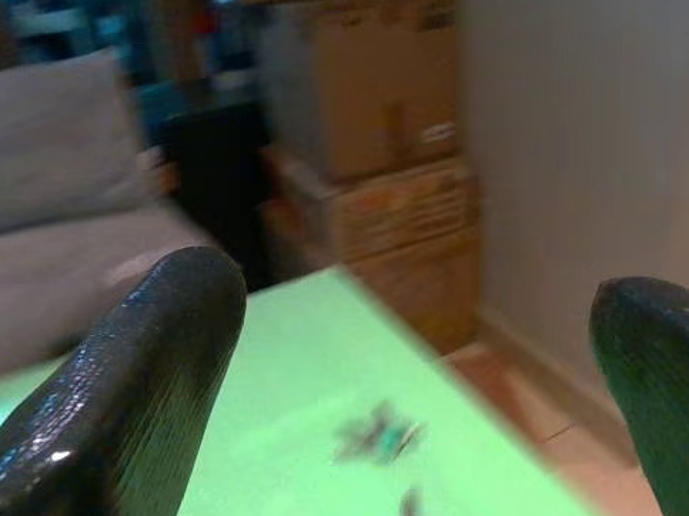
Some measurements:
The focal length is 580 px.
**Question:** Report the depth value at pixel <665, 426>. Answer in millimeters. Roughly is fine.
**Answer:** 80

**Question:** Distance of the keys at pixel <381, 436> relative to pixel <393, 475>, in millimeters? Roughly is fine.
**Answer:** 37

**Question:** Along the viewing direction, how far away is the keys at pixel <381, 436>, in millimeters? Roughly is fine.
**Answer:** 441

**Question:** When you look at this picture and think about how far things are from the camera, which would you say is nearer, pixel <116, 116> or pixel <201, 282>?
**Answer:** pixel <201, 282>

**Question:** How far into the scene is pixel <124, 247>, counting from the camera, in millimeters? Roughly is fine.
**Answer:** 875

**Question:** Who's closer to the camera, pixel <179, 331> or pixel <393, 475>?
**Answer:** pixel <179, 331>

